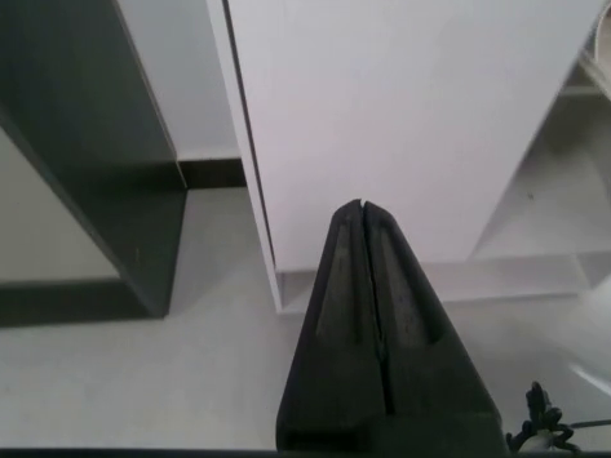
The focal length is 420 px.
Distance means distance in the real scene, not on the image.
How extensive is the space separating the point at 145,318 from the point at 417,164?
1.518ft

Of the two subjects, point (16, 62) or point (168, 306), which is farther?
point (168, 306)

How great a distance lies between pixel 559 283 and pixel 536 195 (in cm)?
15.7

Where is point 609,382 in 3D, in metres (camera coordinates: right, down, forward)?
(0.427, 0.216, 0.562)

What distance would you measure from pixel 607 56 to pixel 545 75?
0.433 feet

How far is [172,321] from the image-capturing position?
0.63 m

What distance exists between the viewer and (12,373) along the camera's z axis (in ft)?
1.94

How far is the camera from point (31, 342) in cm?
61.7

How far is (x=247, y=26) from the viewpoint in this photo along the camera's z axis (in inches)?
10.89

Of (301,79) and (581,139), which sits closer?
(301,79)

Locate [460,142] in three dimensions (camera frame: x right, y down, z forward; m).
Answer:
(0.134, -0.075, 0.358)

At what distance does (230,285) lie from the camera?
66.4cm

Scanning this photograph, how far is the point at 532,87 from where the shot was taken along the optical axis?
0.31m

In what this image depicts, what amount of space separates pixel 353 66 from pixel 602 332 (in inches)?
22.68

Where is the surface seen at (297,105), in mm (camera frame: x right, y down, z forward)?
(-5, -95, 325)

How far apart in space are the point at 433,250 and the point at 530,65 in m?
0.25

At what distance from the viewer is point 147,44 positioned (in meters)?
0.56

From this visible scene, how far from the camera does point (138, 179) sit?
567mm

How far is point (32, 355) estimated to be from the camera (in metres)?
0.61

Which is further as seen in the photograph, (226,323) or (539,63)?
(226,323)

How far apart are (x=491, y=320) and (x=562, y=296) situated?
13.0 cm
